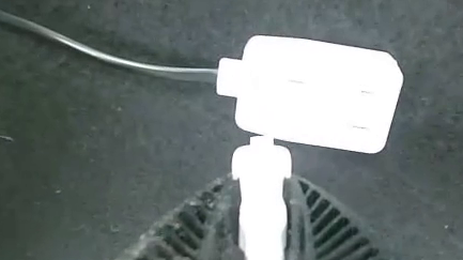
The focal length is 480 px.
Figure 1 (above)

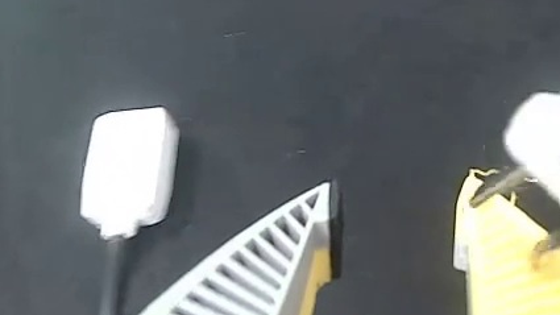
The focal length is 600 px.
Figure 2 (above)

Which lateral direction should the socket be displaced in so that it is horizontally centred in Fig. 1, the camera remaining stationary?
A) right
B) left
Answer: B
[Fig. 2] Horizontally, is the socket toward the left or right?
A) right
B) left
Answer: B
